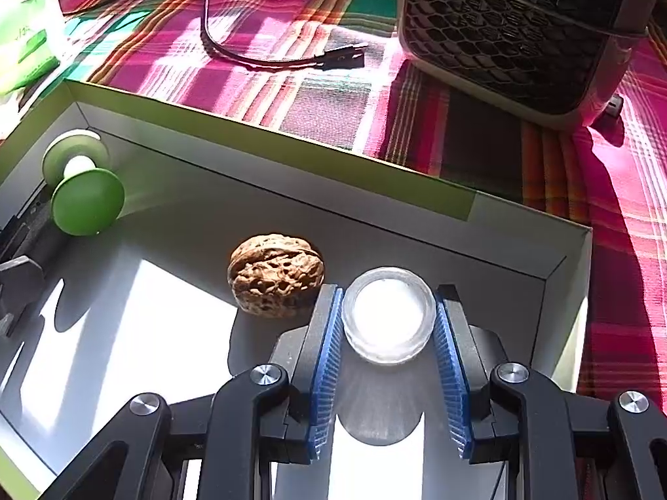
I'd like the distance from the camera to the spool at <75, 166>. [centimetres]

In this image, the depth of the spool at <75, 166> is roughly 12.9 centimetres.

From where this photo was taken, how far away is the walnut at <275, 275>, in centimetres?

The walnut at <275, 275> lies at roughly 11.3 centimetres from the camera.

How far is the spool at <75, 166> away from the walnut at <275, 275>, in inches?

The distance of the spool at <75, 166> from the walnut at <275, 275> is about 4.0 inches.

